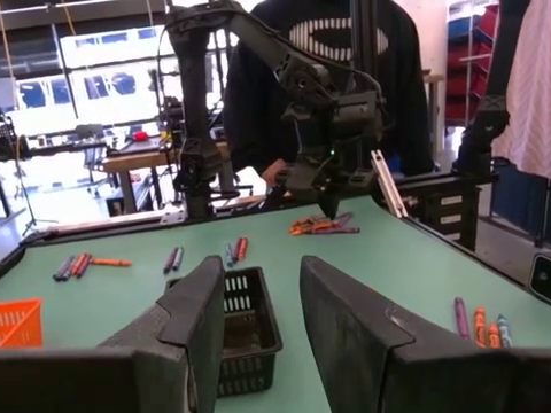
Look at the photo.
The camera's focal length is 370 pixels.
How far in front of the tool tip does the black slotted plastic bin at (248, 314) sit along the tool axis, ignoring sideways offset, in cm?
27.8 centimetres.
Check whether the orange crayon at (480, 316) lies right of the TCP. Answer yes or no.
Yes.
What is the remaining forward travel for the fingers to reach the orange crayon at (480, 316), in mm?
236 millimetres.
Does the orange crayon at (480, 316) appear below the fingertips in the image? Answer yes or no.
Yes.
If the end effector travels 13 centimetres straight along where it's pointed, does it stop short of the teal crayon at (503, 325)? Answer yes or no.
Yes.
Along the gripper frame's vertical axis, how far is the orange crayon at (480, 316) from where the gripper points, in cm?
Down by 18.6 centimetres.
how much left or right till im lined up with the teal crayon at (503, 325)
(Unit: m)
Right by 0.278 metres.
